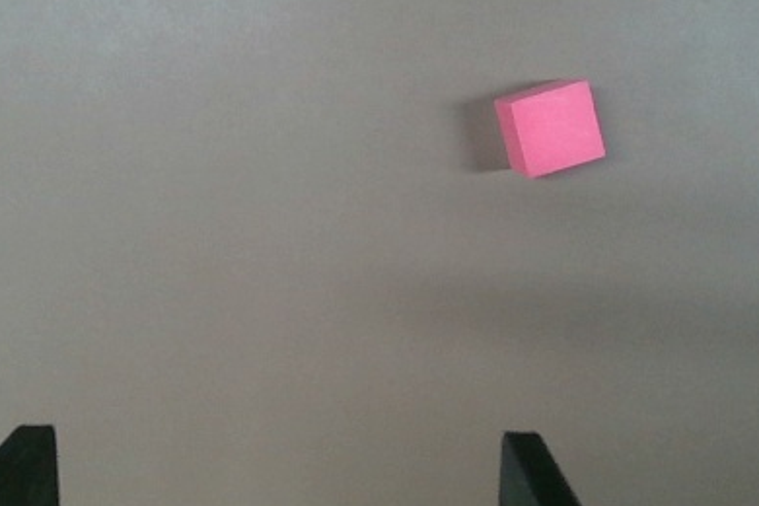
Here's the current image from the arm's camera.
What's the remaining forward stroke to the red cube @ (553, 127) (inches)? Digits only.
16.0
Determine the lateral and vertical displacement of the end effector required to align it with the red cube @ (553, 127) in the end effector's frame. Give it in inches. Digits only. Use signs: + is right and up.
+7.0, +2.9
